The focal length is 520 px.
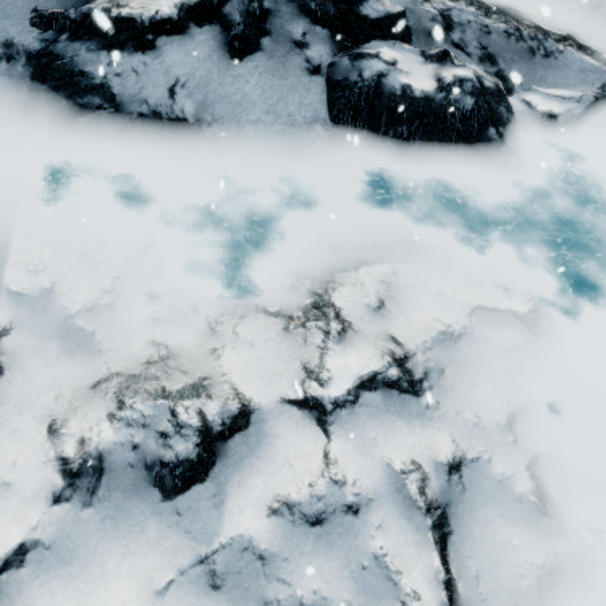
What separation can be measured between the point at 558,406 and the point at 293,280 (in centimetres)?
234

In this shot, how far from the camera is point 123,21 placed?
5.23 meters

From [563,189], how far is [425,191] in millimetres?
1635

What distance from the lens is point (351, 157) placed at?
18.6ft

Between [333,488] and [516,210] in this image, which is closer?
[333,488]

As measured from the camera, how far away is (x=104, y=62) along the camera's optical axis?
16.7 ft

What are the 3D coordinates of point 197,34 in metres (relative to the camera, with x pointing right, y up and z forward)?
(-1.12, 2.77, 5.35)

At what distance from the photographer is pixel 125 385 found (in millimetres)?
3369

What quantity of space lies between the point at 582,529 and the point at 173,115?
4.91 m

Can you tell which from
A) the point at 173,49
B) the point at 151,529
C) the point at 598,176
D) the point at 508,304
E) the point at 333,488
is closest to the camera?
the point at 151,529

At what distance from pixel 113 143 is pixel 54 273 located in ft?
5.71

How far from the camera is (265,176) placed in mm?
5246

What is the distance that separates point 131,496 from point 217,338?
132cm

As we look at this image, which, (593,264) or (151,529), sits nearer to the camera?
(151,529)

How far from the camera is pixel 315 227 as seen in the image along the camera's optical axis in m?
5.01

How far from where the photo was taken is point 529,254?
5.58m

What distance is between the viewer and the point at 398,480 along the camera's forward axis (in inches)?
137

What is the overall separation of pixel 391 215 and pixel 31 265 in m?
3.40

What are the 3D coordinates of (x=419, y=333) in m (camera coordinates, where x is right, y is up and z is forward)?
(0.89, -0.25, 4.34)

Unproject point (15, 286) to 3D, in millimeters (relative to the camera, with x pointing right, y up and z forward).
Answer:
(-2220, 126, 3680)

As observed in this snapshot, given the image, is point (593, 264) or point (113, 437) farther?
point (593, 264)

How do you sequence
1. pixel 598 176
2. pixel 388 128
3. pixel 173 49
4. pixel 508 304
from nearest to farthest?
pixel 508 304 < pixel 173 49 < pixel 388 128 < pixel 598 176

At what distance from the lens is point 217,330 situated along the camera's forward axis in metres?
3.94
